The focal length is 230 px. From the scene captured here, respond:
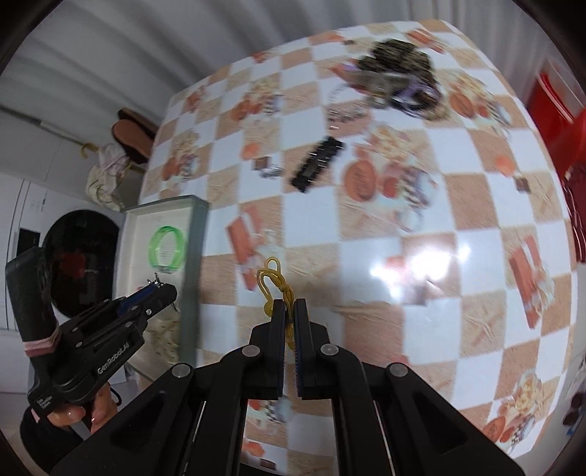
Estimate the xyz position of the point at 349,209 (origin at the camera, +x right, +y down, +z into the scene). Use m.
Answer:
(0.068, -0.045, 0.238)

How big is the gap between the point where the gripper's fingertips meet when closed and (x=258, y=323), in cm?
14.3

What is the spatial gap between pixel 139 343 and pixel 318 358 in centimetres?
13.4

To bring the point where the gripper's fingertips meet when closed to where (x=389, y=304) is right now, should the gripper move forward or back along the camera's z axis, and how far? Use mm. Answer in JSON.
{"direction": "forward", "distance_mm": 77}

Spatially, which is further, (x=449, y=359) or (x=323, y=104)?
(x=323, y=104)

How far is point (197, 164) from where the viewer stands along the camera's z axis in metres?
0.35

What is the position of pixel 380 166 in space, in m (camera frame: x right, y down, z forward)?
(0.107, -0.096, 0.231)

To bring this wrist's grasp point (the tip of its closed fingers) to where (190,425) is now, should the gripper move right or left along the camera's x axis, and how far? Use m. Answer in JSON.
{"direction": "left", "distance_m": 0.029}

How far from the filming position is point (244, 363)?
66 mm

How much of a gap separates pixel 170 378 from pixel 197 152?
1.285 ft

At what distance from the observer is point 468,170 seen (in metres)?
0.19

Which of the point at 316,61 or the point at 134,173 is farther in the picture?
the point at 134,173

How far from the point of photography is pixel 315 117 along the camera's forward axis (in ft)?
0.90

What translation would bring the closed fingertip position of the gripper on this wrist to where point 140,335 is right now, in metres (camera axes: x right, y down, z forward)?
(-0.110, 0.027, 0.004)

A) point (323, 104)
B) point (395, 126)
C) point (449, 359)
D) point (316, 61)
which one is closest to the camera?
point (449, 359)

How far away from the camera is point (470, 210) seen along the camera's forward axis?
18.2cm

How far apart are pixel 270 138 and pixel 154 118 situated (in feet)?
2.45

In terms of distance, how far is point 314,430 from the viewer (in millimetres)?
206

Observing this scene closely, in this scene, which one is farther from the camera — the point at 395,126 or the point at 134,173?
the point at 134,173

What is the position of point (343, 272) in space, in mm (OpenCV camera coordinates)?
(59, 24, 230)

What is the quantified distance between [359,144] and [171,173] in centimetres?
33.5

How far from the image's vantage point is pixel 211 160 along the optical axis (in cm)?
33.7

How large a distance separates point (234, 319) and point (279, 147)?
9.32 inches

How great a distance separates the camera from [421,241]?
20.2 centimetres

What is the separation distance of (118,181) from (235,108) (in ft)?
2.21

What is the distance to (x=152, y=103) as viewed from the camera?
23.80 inches

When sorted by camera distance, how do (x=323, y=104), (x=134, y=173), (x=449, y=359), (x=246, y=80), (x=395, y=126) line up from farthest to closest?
(x=134, y=173) > (x=246, y=80) > (x=323, y=104) > (x=395, y=126) > (x=449, y=359)
